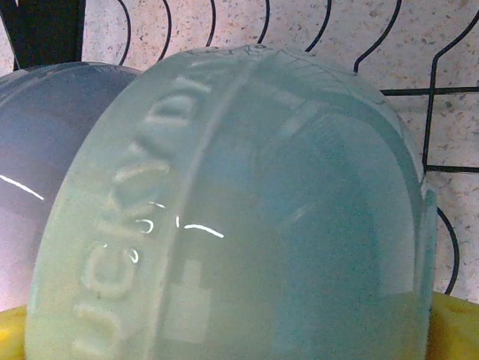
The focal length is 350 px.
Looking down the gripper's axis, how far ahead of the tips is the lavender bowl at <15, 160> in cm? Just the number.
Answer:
1.7
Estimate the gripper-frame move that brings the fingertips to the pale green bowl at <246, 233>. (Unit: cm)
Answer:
right: 0.0 / up: 3.6 / back: 1.5
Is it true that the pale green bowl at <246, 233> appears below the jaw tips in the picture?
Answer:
no
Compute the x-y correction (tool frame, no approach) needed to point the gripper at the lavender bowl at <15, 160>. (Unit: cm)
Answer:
left: 6.2 / up: 3.6
